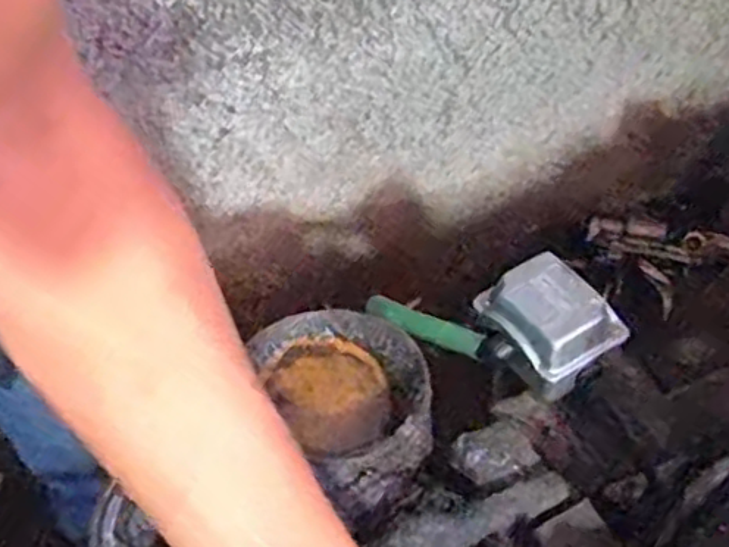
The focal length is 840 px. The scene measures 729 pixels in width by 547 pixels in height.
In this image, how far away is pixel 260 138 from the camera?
1083 mm

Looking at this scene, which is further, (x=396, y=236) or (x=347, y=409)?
(x=396, y=236)

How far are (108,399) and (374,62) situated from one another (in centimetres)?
81.2

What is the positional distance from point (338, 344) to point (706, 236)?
38.48 inches

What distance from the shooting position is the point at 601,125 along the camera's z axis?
4.299 feet

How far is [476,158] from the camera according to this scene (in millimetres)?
1257

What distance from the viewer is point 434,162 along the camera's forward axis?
4.050 ft

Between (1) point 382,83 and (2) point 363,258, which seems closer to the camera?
(1) point 382,83

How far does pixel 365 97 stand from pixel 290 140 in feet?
0.370

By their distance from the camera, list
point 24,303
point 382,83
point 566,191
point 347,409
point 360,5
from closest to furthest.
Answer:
point 24,303 → point 347,409 → point 360,5 → point 382,83 → point 566,191

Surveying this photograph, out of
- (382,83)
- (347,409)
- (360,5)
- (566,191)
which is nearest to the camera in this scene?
(347,409)

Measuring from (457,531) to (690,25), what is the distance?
101.6 cm

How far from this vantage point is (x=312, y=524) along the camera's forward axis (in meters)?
0.333

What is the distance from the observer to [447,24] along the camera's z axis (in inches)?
41.35

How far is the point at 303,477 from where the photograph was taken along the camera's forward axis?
339mm

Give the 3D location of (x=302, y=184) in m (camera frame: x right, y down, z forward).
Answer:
(-0.086, -0.123, 1.167)

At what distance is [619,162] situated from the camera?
138.1 cm

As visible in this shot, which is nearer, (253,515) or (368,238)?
(253,515)

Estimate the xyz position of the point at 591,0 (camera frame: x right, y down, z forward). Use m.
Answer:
(0.299, -0.358, 1.101)

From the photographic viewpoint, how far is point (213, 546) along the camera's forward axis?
324mm

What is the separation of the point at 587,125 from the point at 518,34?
0.256 meters

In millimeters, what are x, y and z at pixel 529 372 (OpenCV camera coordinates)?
(113, 68, 572)

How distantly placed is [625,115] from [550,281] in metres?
0.836
